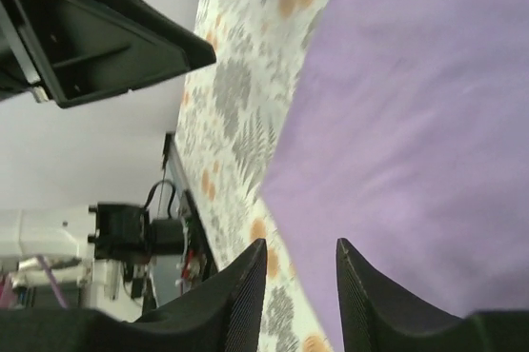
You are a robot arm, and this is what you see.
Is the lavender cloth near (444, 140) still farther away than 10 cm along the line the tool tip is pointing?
no

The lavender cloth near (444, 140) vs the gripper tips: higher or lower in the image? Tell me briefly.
In the image, the lavender cloth near (444, 140) appears higher than the gripper tips.

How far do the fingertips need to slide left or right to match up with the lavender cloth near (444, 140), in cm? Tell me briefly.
Maybe 7.4 cm right.

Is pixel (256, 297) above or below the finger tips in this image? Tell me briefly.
Pixel (256, 297) appears below the finger tips in the image.

